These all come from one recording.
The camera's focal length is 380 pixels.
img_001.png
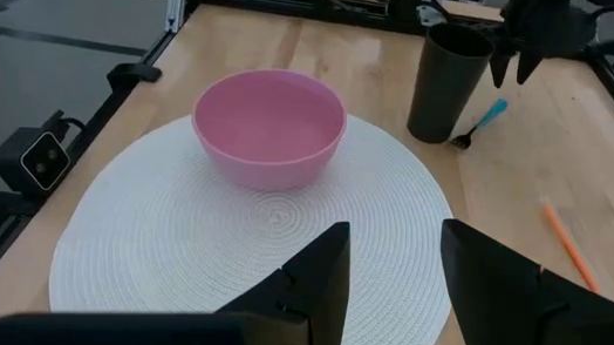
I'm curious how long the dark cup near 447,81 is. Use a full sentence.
The longest measurement of the dark cup near 447,81 is around 14.3 centimeters.
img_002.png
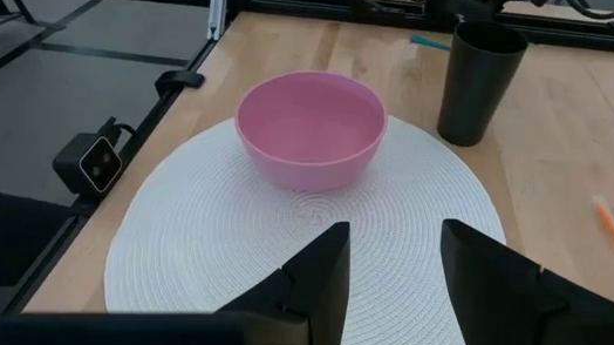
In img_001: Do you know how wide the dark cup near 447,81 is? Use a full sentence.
A grasp on the dark cup near 447,81 requires a jaw opening of about 6.9 centimeters.
